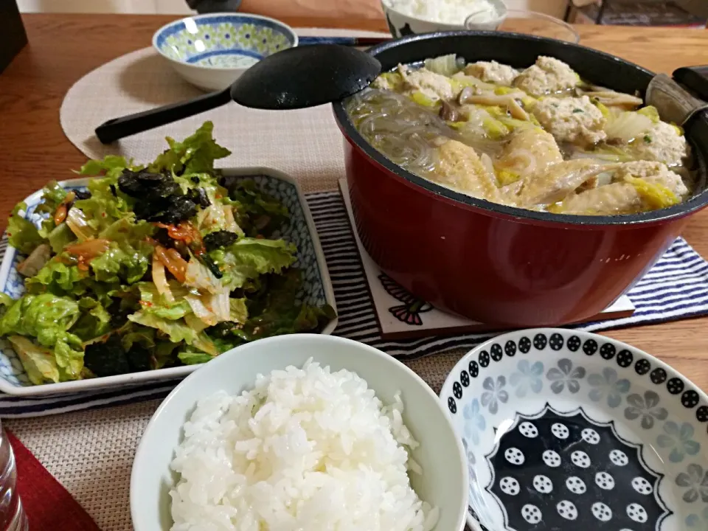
> Do you know how wide the chopstick seen at (344, 40) is?
0.9 centimetres.
> Who is nearer to the camera, the ladle handle seen at (159, 116) or the chopstick seen at (344, 40)?
The ladle handle.
> Which is closer: the green floral patterned bowl seen at (220, 46), the black ladle?
The black ladle.
> Does the hot pot soup or the clear glass cup seen at (532, 26) sit farther from the camera?
The clear glass cup.
> Roughly how long would you say the hot pot soup is?
26.1 centimetres.
> Give me the longest visible dimension of the clear glass cup seen at (532, 26).
10.8 centimetres.
> Compute the real length of the green floral patterned bowl seen at (220, 46).
14.2 centimetres.
